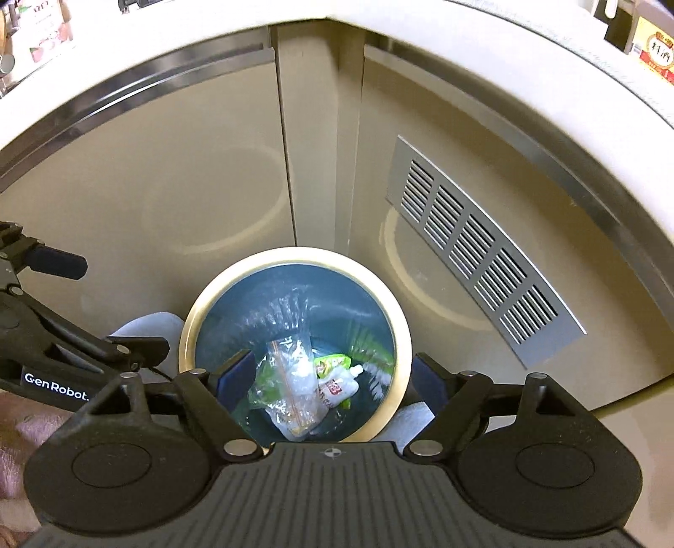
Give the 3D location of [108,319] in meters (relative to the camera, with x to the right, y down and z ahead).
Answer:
(-0.325, 0.052, 0.360)

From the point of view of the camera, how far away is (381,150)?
300 mm

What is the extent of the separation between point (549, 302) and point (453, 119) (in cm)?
15.3

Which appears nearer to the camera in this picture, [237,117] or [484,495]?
[484,495]

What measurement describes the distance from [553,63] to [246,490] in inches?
7.65

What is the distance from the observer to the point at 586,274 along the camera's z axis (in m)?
0.153

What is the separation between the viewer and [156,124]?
0.223 m

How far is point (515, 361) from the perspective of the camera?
25.2 centimetres

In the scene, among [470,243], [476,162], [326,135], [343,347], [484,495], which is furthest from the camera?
[343,347]

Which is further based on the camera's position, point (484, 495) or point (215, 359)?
point (215, 359)

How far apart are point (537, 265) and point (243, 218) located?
33.2 cm

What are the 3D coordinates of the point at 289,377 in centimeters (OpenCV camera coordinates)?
(-8.8, 17.7, 56.8)

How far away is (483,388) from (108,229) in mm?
356

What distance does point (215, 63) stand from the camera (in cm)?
20.8

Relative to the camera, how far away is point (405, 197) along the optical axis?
303mm

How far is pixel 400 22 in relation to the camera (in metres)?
0.161

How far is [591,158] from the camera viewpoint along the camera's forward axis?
11.0 cm

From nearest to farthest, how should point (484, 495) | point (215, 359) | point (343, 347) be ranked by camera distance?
1. point (484, 495)
2. point (215, 359)
3. point (343, 347)

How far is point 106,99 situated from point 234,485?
0.935ft

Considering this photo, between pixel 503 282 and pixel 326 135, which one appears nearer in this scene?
pixel 503 282

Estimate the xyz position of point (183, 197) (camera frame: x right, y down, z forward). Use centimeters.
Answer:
(-16.7, -9.3, 30.6)

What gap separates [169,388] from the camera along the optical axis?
0.080 metres

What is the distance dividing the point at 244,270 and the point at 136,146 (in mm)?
209
